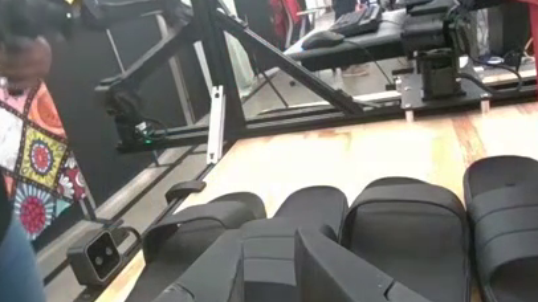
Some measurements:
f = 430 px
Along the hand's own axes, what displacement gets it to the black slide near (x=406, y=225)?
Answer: Right 5.4 inches / down 4.5 inches / forward 8.8 inches
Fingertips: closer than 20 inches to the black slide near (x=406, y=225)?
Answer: Yes
